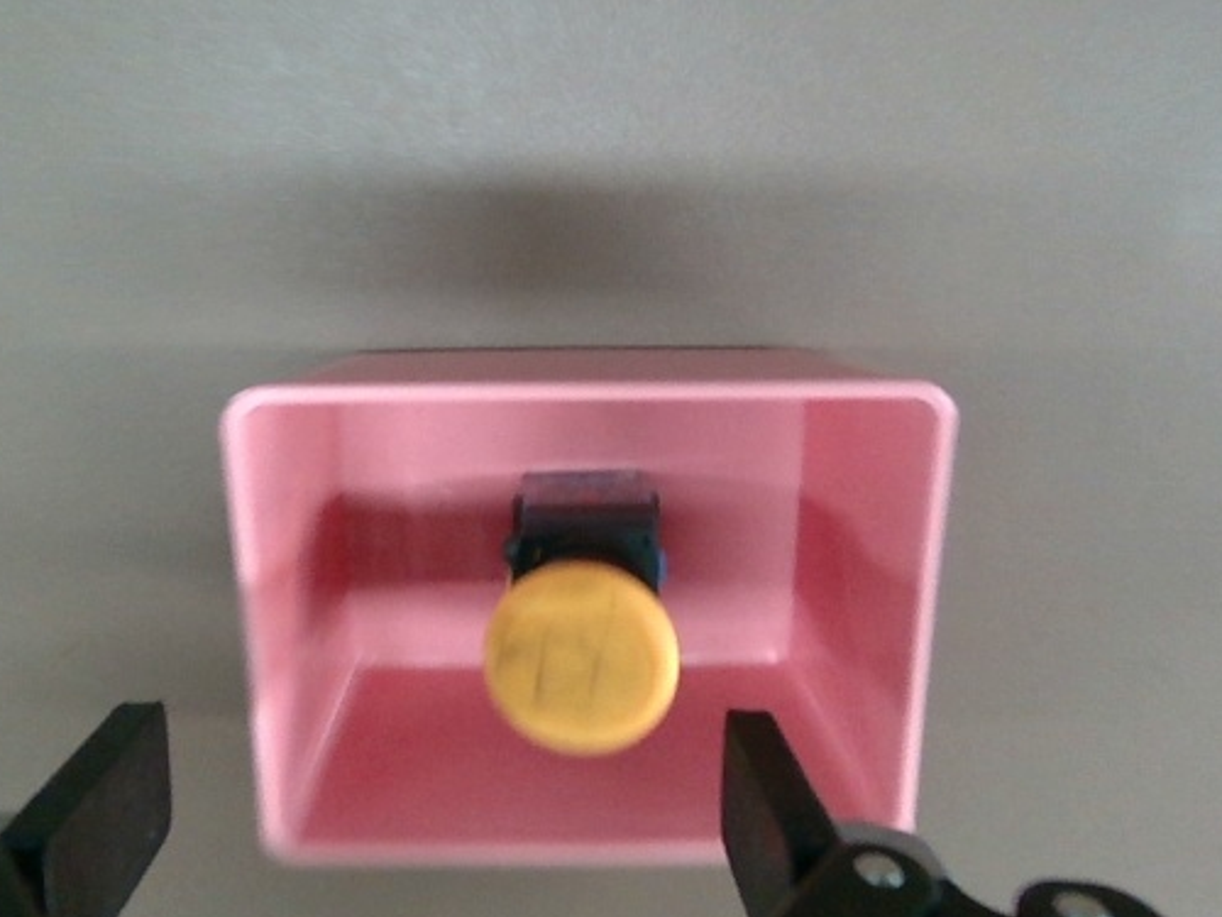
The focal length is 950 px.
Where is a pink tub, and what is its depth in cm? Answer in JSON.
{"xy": [854, 531], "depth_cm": 23.1}
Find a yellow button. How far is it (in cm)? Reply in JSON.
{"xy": [580, 649], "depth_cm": 18.7}
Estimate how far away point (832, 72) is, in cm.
24.1
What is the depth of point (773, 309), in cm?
25.5
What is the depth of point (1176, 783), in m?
0.29
